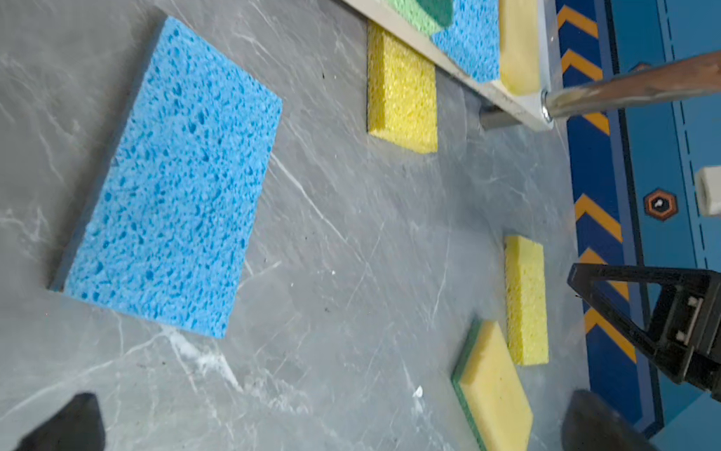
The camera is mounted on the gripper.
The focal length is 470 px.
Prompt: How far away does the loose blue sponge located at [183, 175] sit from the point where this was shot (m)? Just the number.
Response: 0.209

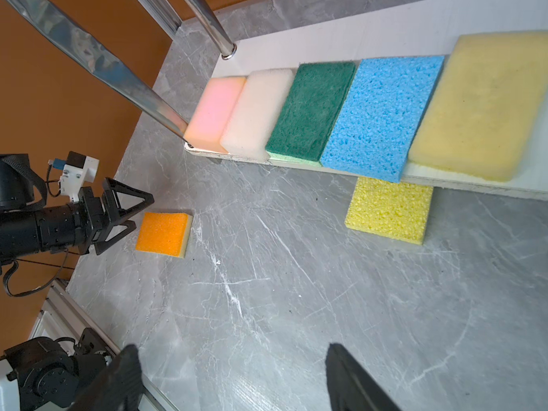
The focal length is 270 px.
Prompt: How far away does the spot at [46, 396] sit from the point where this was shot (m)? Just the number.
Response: 0.320

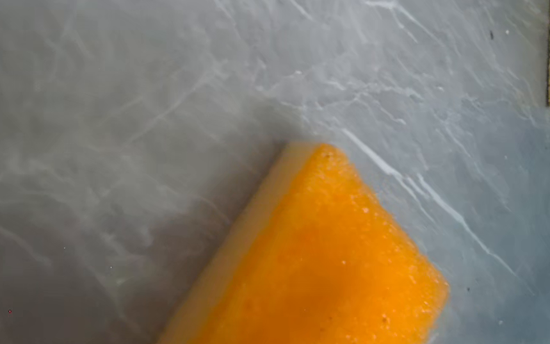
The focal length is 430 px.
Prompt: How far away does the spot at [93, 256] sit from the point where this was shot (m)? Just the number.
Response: 0.102

